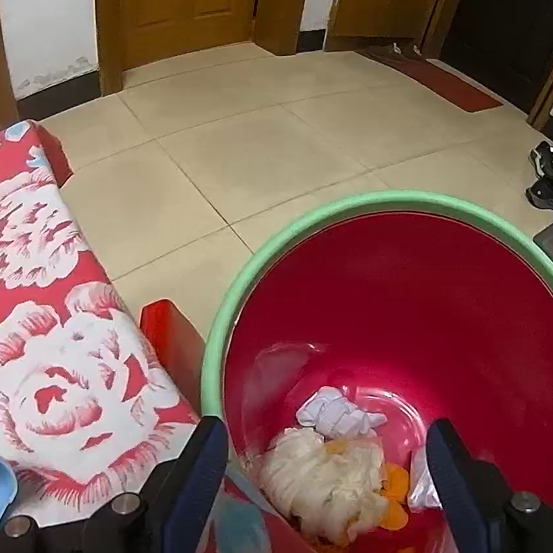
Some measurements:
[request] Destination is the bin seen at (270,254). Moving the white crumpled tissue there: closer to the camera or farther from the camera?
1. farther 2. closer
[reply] 2. closer
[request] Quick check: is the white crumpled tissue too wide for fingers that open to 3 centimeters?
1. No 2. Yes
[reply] 2. Yes
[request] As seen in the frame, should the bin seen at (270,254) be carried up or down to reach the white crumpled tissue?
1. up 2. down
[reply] 2. down
